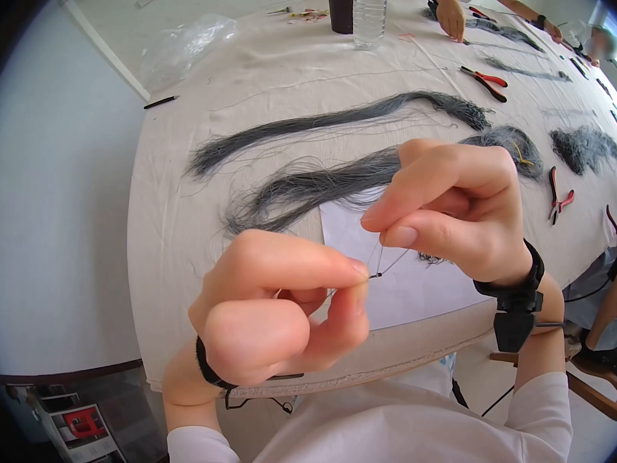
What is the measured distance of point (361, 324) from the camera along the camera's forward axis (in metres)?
0.095

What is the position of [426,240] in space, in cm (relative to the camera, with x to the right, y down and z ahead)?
(4.8, 0.4, 8.8)

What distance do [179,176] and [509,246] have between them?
43.8 cm

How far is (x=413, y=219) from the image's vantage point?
8.6 centimetres

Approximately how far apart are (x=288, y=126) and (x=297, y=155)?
0.191 feet

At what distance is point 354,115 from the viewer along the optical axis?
33.3 centimetres

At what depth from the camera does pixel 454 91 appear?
330 millimetres

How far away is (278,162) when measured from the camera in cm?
33.8

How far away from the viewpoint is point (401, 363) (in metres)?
0.243

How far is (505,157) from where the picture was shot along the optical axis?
0.080m

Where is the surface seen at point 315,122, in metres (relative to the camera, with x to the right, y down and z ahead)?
(0.009, -0.173, 0.345)

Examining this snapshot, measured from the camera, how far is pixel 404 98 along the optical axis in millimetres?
330

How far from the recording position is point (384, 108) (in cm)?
32.9

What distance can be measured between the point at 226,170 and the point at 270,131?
0.093m

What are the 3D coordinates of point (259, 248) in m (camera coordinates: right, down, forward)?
(-0.015, 0.005, 0.069)
